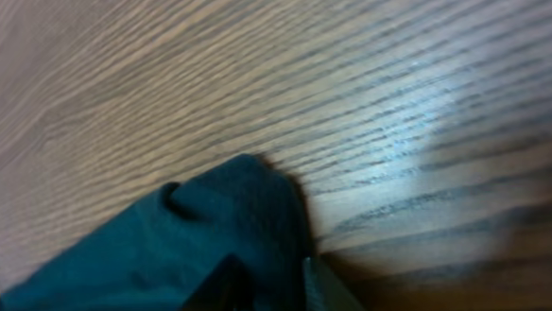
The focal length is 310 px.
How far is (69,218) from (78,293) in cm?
4.5

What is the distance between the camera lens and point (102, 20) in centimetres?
16.9

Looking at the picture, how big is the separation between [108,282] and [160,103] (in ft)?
0.31

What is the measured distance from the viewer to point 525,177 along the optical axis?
0.08 metres

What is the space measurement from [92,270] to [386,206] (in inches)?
6.12

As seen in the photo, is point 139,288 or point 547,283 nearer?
point 547,283

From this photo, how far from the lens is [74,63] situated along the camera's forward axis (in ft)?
0.60

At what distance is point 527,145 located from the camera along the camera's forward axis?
7.6 centimetres

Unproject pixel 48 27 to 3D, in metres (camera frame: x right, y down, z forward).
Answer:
(-0.152, -0.085, 0.201)

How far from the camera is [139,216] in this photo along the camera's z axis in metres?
0.14

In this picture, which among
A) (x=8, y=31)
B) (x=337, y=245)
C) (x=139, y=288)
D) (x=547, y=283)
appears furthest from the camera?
(x=8, y=31)

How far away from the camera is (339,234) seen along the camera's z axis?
0.326 ft

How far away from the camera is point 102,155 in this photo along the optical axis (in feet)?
0.55

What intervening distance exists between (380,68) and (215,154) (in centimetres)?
7.0

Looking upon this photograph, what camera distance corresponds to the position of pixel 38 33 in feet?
0.68

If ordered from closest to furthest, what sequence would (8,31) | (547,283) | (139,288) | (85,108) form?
(547,283) → (139,288) → (85,108) → (8,31)

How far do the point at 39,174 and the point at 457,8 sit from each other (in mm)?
249

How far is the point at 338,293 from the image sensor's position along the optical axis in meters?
0.07

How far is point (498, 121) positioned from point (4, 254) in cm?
32.3

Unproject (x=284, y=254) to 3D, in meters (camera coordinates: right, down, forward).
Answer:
(0.003, 0.032, 0.097)

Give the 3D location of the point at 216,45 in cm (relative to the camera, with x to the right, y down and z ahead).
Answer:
(-2.5, -4.5, 12.7)

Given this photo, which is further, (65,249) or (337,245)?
(65,249)

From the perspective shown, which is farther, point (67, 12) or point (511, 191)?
point (67, 12)
